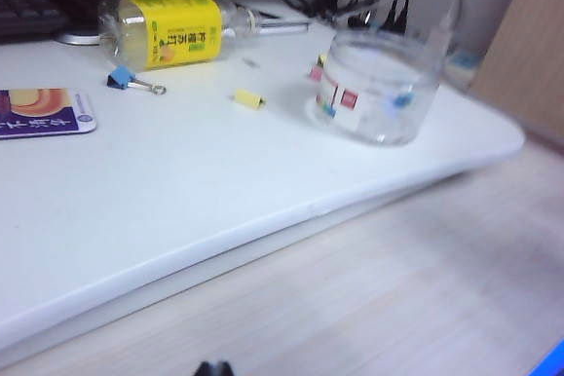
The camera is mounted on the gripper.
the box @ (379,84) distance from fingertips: 31.0 cm
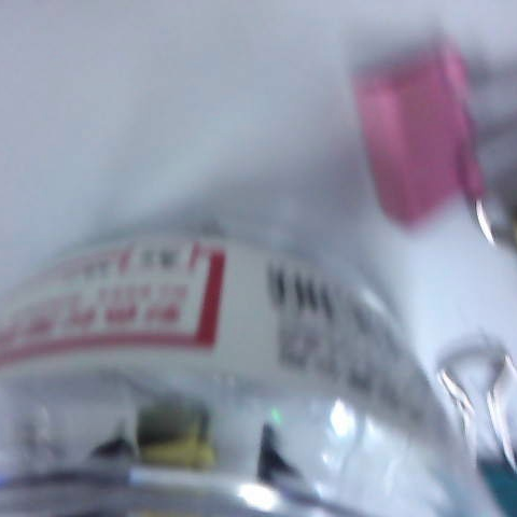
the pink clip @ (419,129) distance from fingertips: 7.1 cm
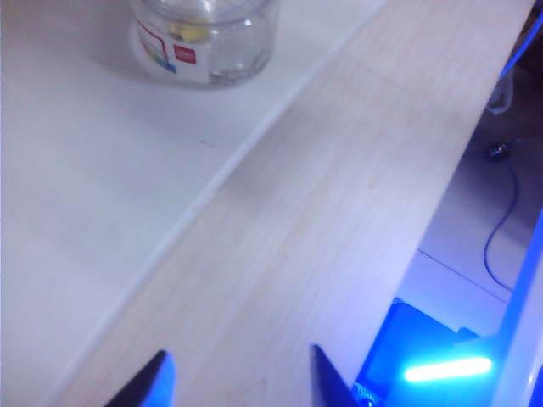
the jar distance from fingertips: 21.4 cm
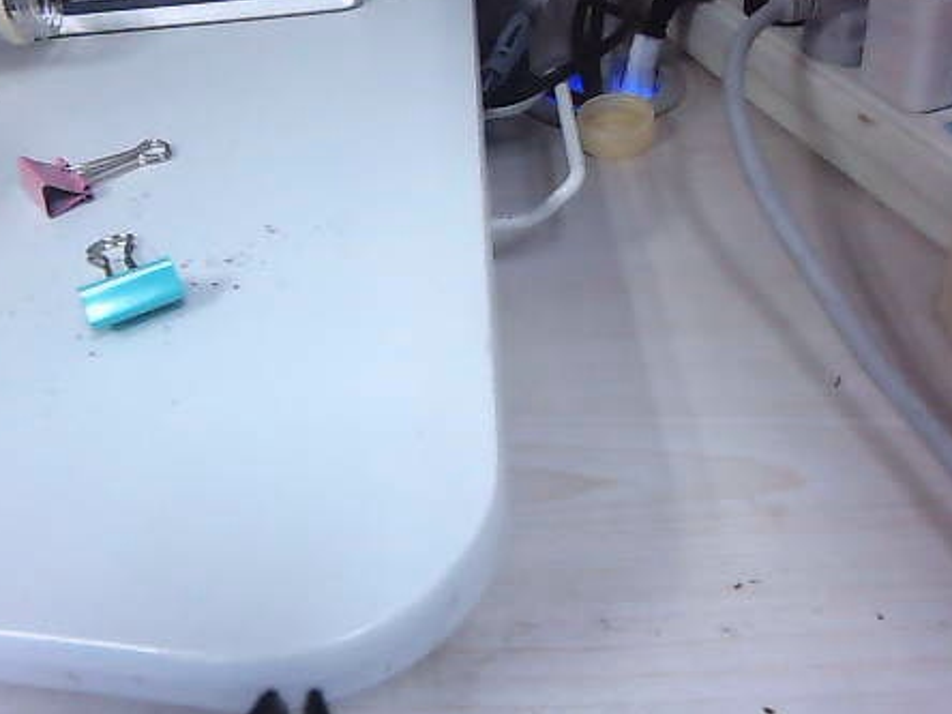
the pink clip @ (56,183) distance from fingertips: 25.8 cm
